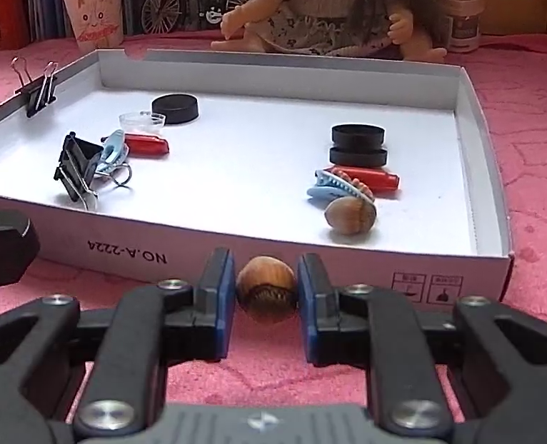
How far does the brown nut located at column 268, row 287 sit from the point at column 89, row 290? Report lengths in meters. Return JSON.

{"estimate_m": 0.13}

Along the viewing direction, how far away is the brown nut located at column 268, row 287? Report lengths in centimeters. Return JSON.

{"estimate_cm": 12}

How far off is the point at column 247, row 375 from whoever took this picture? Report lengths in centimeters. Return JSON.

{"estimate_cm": 19}

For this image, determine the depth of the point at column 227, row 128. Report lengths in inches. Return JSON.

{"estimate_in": 14}

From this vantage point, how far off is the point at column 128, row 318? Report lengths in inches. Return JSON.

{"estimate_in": 3}

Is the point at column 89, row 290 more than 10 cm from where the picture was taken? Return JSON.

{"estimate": true}

